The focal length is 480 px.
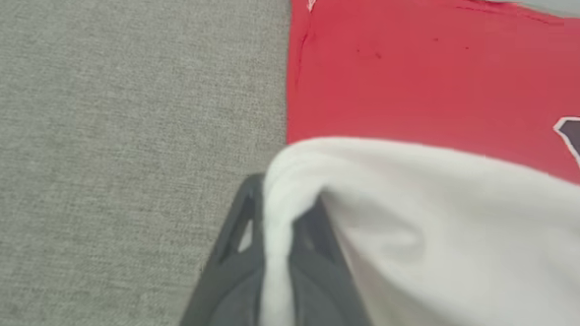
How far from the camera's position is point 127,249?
15.8cm

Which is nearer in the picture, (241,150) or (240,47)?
(241,150)

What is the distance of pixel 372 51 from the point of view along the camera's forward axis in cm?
26.3

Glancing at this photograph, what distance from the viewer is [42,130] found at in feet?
0.61

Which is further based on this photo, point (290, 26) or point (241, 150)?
point (290, 26)

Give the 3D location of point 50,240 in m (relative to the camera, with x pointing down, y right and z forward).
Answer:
(0.025, -0.078, 0.156)

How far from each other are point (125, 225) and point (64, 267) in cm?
2.3

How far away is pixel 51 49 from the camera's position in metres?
0.22

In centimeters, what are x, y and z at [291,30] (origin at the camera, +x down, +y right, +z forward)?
(-7.4, 0.1, 26.5)

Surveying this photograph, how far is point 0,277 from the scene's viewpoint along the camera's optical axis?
146 mm

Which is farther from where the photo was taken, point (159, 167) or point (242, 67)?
point (242, 67)

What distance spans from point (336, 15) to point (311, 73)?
6.3 centimetres

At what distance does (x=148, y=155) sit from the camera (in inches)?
7.38

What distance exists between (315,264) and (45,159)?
13.9 cm

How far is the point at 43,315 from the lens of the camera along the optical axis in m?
0.14

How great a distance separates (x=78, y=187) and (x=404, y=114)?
145 millimetres

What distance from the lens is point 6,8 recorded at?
243 millimetres

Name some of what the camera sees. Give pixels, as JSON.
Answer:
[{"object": "sleeve", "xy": [503, 268]}]
